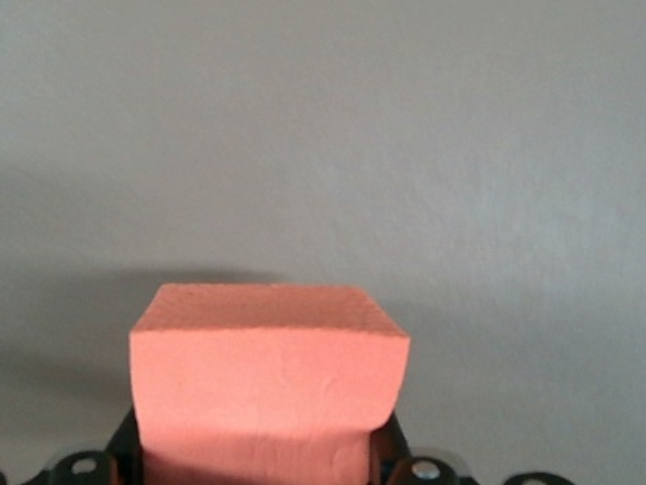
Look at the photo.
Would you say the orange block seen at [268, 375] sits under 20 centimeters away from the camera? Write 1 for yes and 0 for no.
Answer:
1
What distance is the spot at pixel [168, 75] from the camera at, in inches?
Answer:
8.6 inches
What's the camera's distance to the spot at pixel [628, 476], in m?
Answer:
0.267 meters
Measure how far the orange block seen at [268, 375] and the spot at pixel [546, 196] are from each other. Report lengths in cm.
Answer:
16.8 centimeters
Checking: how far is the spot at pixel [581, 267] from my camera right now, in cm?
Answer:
25.6 centimeters
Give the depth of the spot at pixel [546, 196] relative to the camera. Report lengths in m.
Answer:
0.251 meters
